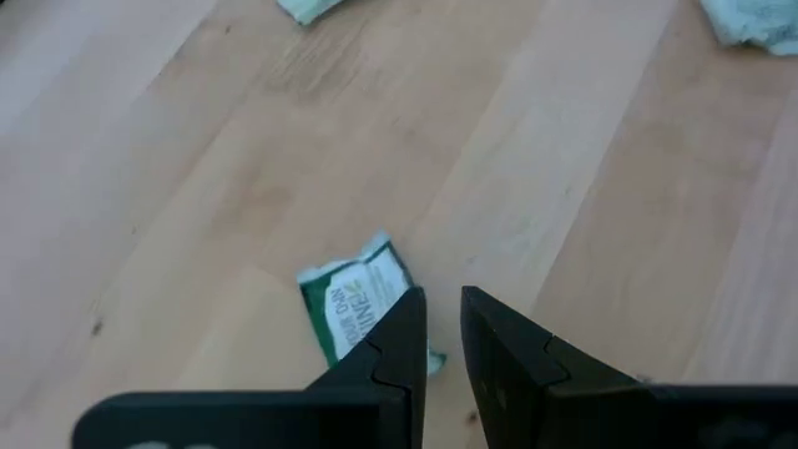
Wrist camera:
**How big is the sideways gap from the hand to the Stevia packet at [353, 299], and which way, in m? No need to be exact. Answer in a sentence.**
To be in line with the Stevia packet at [353, 299], the fingertips should slide 0.03 metres left.

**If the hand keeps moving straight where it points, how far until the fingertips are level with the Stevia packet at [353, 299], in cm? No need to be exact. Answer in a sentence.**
The approach-axis offset between the TCP and the Stevia packet at [353, 299] is 2 centimetres.

